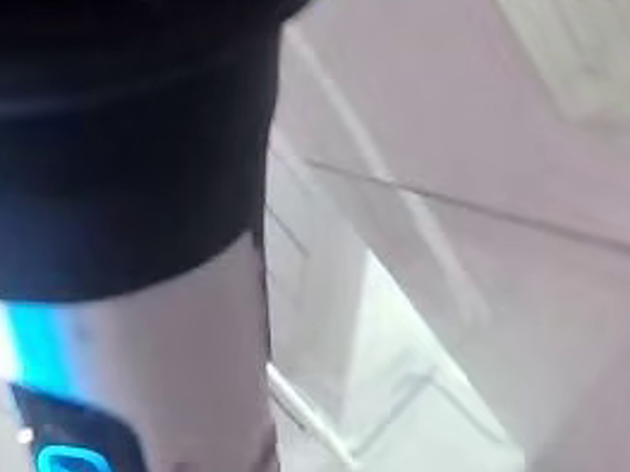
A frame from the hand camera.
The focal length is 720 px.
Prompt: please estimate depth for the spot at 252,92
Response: 6.0 centimetres

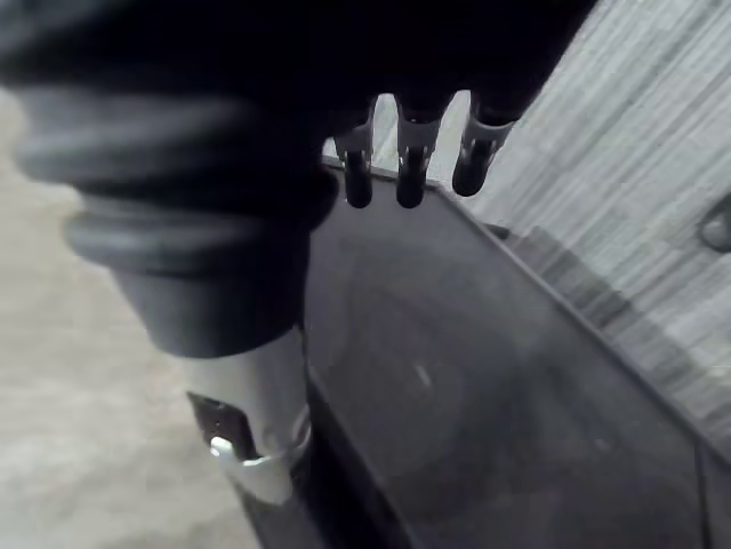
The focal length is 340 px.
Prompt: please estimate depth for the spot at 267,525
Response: 12.9 centimetres

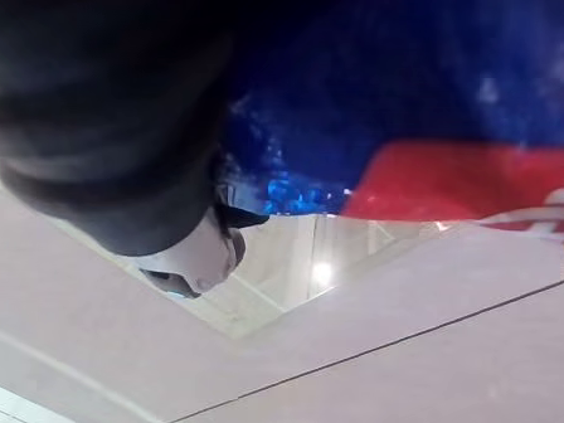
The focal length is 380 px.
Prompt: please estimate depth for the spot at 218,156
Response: 8.0 centimetres

